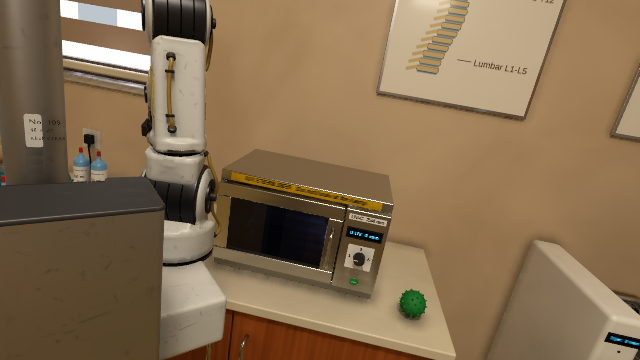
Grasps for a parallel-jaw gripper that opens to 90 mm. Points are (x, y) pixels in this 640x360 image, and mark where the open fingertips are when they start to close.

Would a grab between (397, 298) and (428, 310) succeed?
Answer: Yes

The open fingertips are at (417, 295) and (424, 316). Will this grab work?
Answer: Yes

